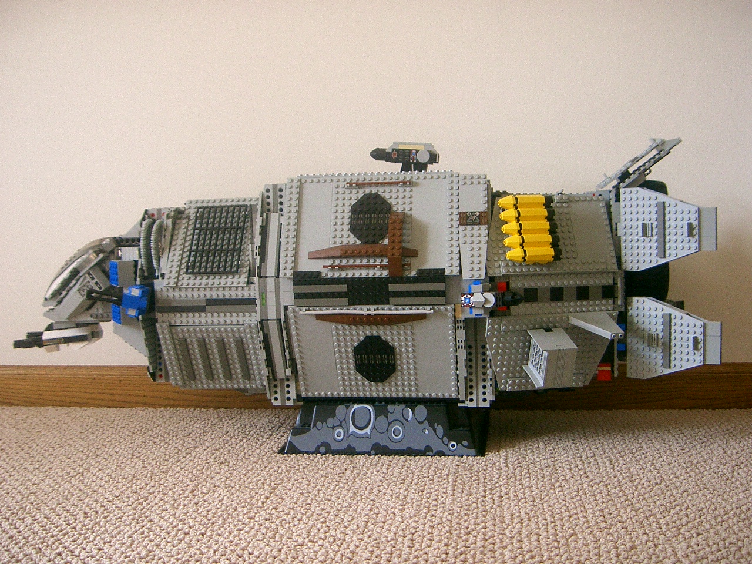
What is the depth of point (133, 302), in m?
1.010
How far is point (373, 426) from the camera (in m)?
1.130
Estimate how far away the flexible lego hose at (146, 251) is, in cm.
107.3
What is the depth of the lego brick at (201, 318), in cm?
104.8
